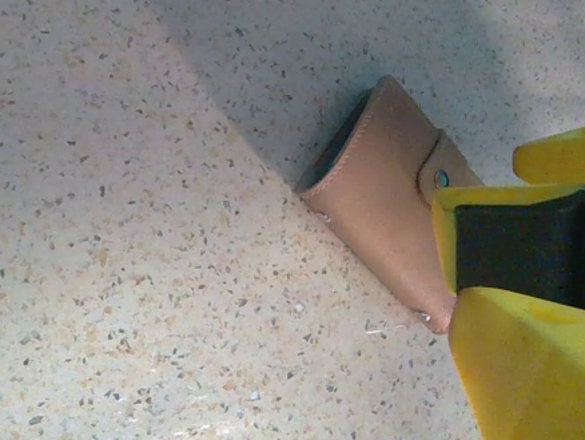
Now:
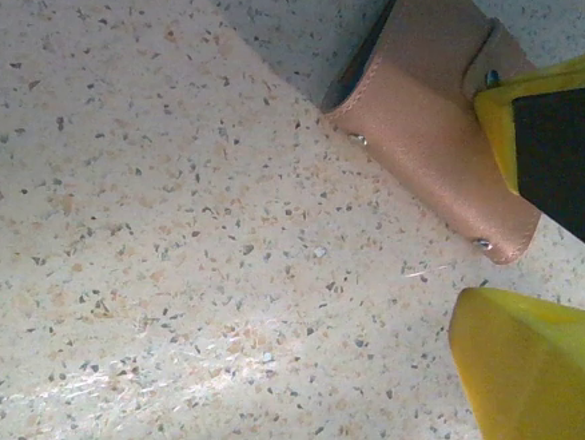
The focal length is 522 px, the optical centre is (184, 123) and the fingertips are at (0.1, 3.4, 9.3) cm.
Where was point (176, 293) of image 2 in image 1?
[184, 336]
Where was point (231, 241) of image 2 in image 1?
[229, 294]
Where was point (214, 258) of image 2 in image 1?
[215, 308]
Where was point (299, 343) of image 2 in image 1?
[281, 385]
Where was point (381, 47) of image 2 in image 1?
[351, 141]
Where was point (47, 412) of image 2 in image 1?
[76, 432]
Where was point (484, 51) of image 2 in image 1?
[434, 153]
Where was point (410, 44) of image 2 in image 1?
[375, 142]
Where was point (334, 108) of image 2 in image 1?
[311, 188]
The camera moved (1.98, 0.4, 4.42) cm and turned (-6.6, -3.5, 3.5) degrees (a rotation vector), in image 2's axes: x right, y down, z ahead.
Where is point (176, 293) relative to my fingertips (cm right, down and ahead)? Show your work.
Same point in image 1: (184, 336)
Lens distortion: small
Corrected for the turn = (184, 336) rotated by (6.6, 3.5, -3.5) degrees = (226, 268)
Shift in x = 226 - 176 = 50 px
Pixels from centre = 226 - 184 = 42 px
Depth = (focal length × move right - pixels from centre × move ahead) / shift = (522 × 1.98 - 42 × 4.42) / 50 = (1033.56 - 185.64) / 50 = 847.92 / 50 = 17.0 cm
Right of the camera = (x - centre x) × depth / focal length = (176 - 184) × 17.0 / 522 = -0.3 cm
Down from the camera = (y - centre y) × depth / focal length = (293 - 123) × 17.0 / 522 = 5.5 cm
Offset = (right, down, depth) - fingertips = (-0.3, 5.5, 17.0) - (0.1, 3.4, 9.3) = (-0.4, 2.1, 7.7) cm
Between the fingers? no
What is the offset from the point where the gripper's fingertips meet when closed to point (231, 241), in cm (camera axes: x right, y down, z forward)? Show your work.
Same point in image 1: (229, 294)
Lens distortion: small
Corrected for the turn = (229, 294) rotated by (6.6, 3.5, -3.5) degrees = (268, 227)
Shift in x = 268 - 231 = 37 px
Pixels from centre = 268 - 184 = 84 px
Depth = (focal length × move right - pixels from centre × move ahead) / shift = (522 × 1.98 - 84 × 4.42) / 37 = (1033.56 - 371.28) / 37 = 662.28 / 37 = 17.9 cm
Right of the camera = (x - centre x) × depth / focal length = (231 - 184) × 17.9 / 522 = 1.6 cm
Down from the camera = (y - centre y) × depth / focal length = (241 - 123) × 17.9 / 522 = 4.0 cm
Offset = (right, down, depth) - fingertips = (1.6, 4.0, 17.9) - (0.1, 3.4, 9.3) = (1.5, 0.6, 8.6) cm
Between the fingers? no
